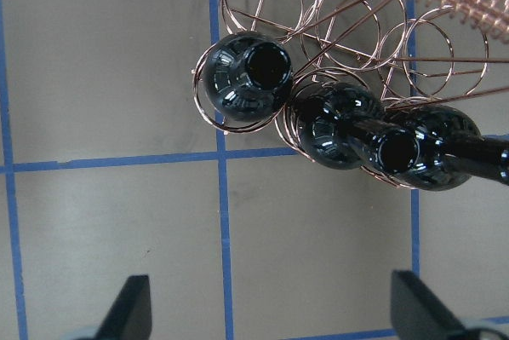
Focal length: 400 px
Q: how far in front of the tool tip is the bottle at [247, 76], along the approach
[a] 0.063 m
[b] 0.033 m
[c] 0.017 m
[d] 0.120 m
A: [a]
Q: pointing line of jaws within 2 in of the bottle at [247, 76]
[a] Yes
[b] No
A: [b]
